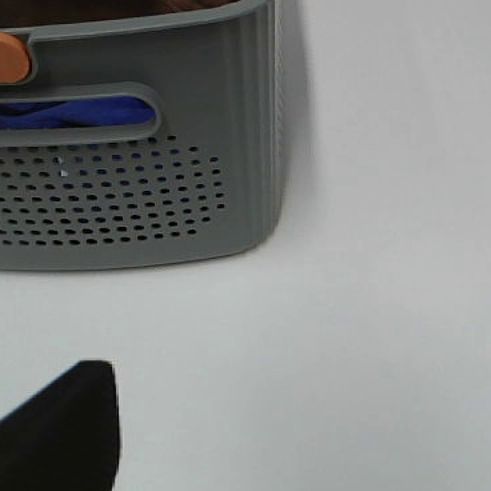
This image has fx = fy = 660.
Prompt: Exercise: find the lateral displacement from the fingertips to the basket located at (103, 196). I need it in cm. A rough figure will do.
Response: Looks like 12 cm left.

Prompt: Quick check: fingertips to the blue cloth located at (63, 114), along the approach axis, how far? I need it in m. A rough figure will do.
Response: The blue cloth located at (63, 114) is 0.23 m ahead.

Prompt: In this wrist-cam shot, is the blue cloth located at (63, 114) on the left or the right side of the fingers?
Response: Left, I think.

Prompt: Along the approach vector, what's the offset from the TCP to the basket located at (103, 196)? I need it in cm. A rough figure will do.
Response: Approximately 26 cm.

